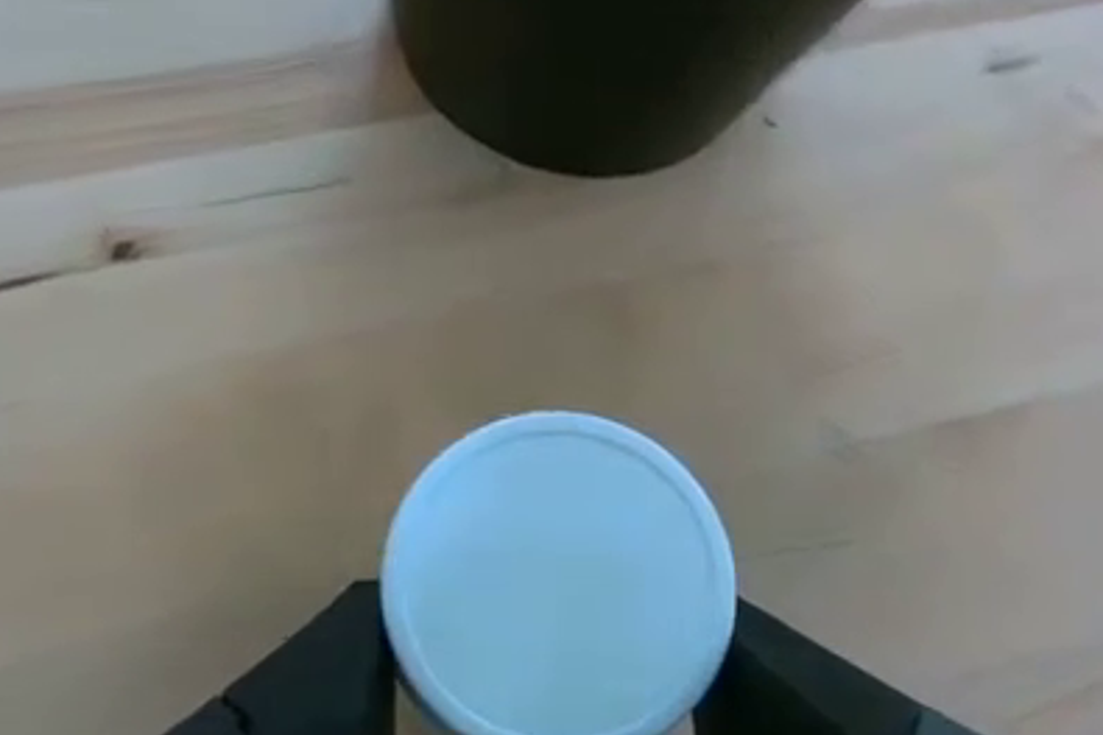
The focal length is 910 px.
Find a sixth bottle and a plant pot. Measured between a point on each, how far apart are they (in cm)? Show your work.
Sixth bottle: at (557, 585), depth ≈ 9.4 cm
Plant pot: at (607, 68), depth ≈ 15.0 cm
Gap in the image plane ≈ 8.1 cm
Depth gap = 15.0 − 9.4 = 5.6 cm
Total distance = √(gap in the image plane² + depth gap²) = √(8.1² + 5.6²) = 9.8 cm
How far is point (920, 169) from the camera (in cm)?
19.8
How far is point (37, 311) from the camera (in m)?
0.173
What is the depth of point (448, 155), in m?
0.188
